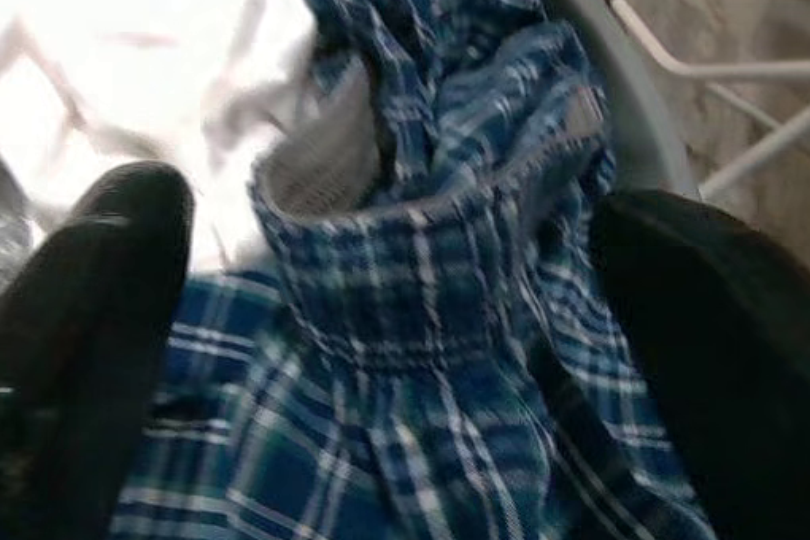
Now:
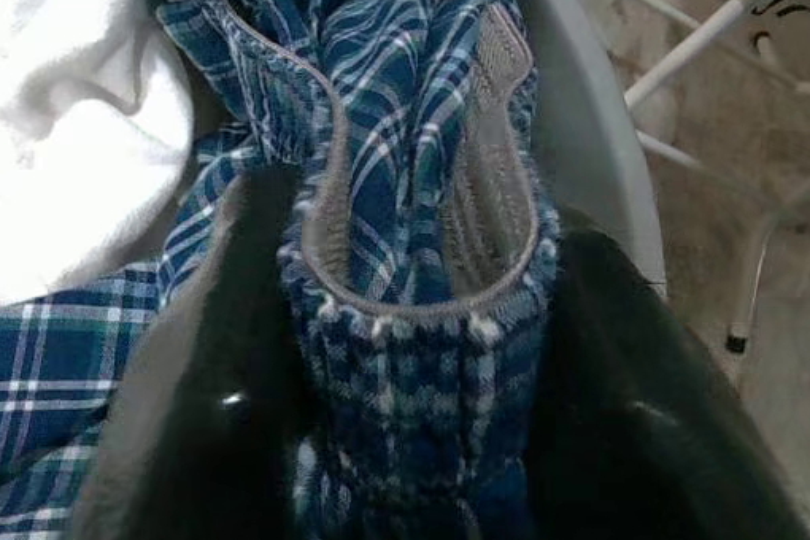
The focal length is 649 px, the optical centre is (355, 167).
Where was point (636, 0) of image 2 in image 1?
[717, 98]
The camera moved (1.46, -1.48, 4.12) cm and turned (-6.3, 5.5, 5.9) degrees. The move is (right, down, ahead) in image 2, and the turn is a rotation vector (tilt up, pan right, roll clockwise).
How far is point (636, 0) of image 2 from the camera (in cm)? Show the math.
In image 1: (717, 98)
Lens distortion: small
Corrected for the turn = (717, 98) rotated by (6.3, -5.5, -5.9) degrees = (633, -3)
Parallax in x = 633 − 636 = -3 px, too small to triangulate
Estimated depth ≈ 104.2 cm
